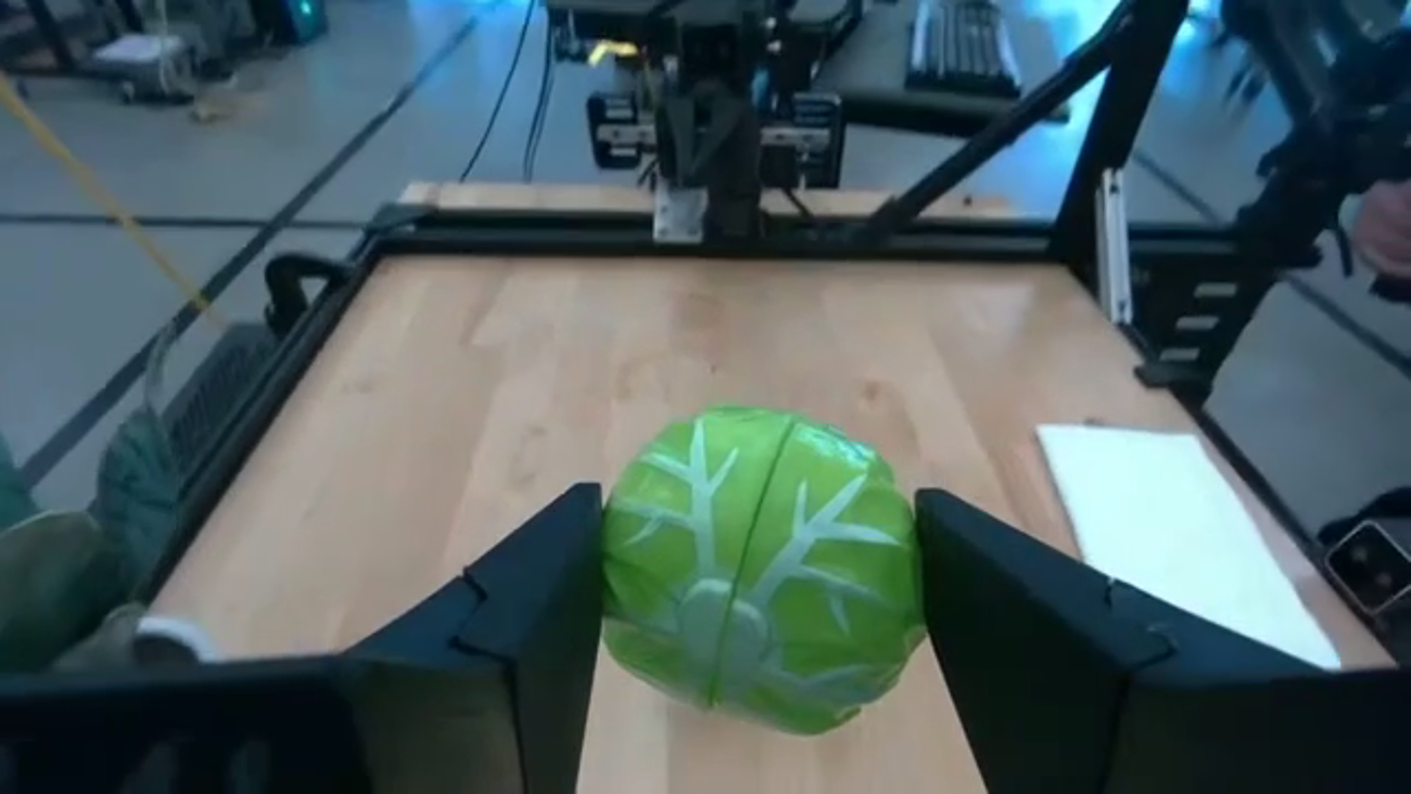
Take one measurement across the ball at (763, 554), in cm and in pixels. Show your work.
Actual size ≈ 4.4 cm
Opposite edges: (763, 409), (763, 722)
Size in pixels = 722 − 409 = 313 px
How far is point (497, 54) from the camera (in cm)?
446.4
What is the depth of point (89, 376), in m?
1.926
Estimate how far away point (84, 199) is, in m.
2.747
